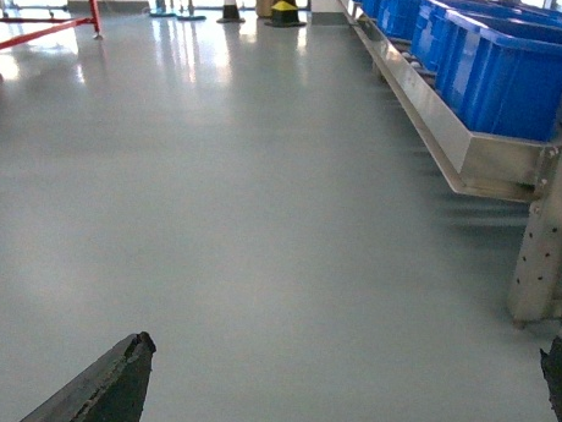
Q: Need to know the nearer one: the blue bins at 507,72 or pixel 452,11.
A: The blue bins at 507,72
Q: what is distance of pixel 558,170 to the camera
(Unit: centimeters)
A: Approx. 75.4 cm
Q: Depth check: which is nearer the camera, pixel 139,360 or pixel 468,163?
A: Pixel 139,360
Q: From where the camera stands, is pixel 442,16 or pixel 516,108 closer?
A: Pixel 516,108
